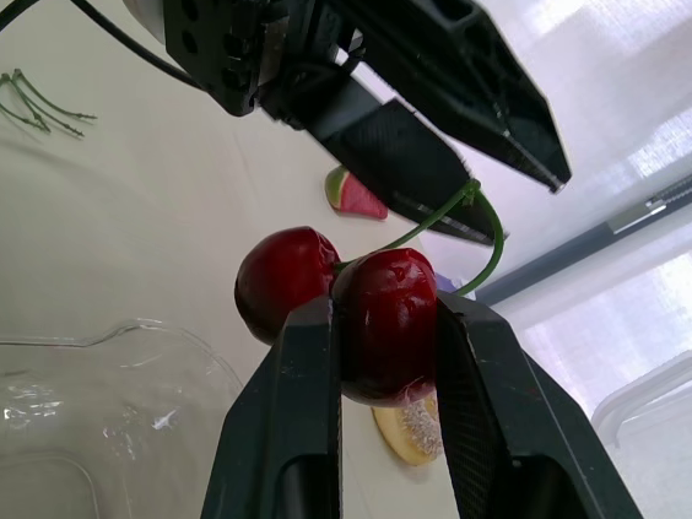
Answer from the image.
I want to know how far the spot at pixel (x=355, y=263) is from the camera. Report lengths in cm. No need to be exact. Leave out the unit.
10
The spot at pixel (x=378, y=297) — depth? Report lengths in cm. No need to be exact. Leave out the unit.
9
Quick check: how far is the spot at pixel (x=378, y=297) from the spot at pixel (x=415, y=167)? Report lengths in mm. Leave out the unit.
61
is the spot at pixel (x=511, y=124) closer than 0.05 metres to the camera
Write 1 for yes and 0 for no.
0
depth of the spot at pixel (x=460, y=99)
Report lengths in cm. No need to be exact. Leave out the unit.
9
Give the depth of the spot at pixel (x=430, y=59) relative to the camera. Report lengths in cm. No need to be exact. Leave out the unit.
9
